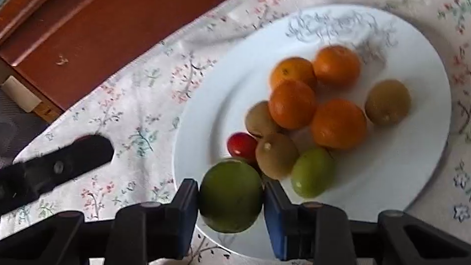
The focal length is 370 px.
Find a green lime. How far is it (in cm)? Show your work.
Pixel: (231, 195)
Opposite edges: (229, 233), (233, 157)
Apparent size = √((233 - 229)² + (233 - 157)²) = 76 px
Real size ≈ 3.0 cm
Distance from the camera = focal length · real size / apparent size = 370 · 3.0 / 76 = 14.6 cm
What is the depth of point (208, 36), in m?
0.383
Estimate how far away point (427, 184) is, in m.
0.181
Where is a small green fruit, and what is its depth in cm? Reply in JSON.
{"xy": [313, 172], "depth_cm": 20.5}
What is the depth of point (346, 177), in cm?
21.2
